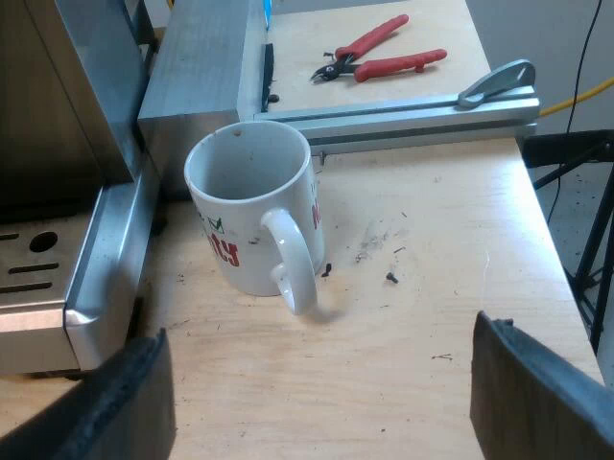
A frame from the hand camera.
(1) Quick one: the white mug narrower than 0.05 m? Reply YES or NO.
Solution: NO
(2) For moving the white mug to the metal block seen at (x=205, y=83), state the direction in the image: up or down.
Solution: up
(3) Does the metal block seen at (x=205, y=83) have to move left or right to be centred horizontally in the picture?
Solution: right
